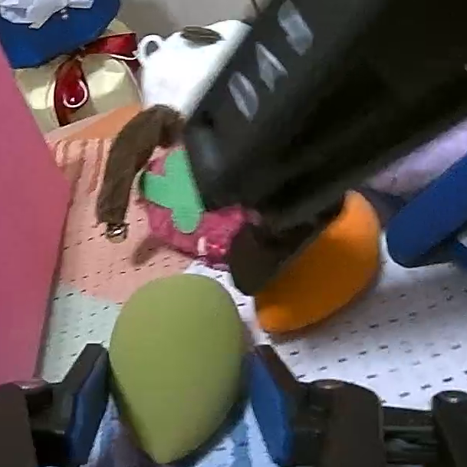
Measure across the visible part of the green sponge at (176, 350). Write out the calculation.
Real span ≈ 4.8 cm
Endpoints: (169, 276), (188, 454)
Span in pixels = √((188 - 169)² + (454 - 276)²) = 179 px
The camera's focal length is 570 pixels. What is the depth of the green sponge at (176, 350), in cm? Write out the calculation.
Distance from the camera = focal length × real span / span in pixels = 570 × 4.8 / 179 = 15.3 cm
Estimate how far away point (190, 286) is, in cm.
15.3
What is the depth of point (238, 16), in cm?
93.3
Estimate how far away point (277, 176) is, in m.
0.090
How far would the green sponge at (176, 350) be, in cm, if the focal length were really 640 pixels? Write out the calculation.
Distance from the camera = focal length × real span / span in pixels = 640 × 4.8 / 179 = 17.2 cm
